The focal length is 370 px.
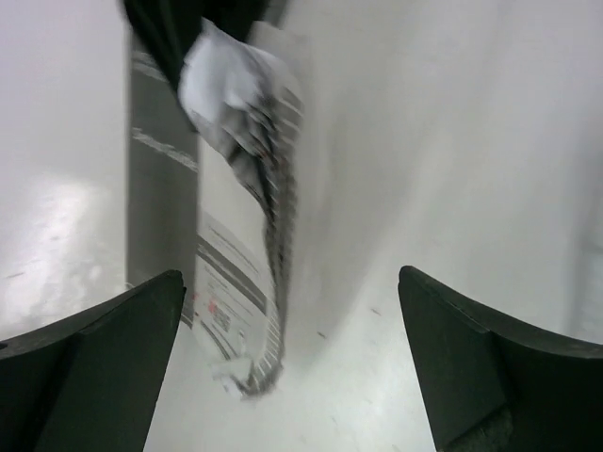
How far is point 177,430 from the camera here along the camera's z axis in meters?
0.36

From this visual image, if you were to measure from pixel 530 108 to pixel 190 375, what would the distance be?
420 millimetres

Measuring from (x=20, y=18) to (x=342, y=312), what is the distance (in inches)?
18.94

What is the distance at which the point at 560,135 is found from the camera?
351 millimetres

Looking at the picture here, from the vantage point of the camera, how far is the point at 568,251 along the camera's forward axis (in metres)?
0.34

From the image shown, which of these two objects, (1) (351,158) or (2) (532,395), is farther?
(1) (351,158)

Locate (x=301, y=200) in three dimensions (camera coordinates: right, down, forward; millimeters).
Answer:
(-1, -27, 358)

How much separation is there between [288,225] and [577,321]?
0.28m

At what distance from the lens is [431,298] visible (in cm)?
11.1

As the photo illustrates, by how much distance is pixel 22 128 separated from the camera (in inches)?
15.89

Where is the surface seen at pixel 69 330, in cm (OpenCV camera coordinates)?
(-5.5, 2.4, 8.7)

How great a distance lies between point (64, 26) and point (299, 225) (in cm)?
34.8

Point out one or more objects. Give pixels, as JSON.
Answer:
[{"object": "booklet", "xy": [236, 273]}]

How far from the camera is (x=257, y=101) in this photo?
0.17 meters

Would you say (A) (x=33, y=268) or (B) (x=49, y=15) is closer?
(A) (x=33, y=268)

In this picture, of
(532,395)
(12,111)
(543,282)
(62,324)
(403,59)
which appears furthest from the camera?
(12,111)

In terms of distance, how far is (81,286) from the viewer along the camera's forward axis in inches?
14.95

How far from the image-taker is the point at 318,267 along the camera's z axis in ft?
1.15
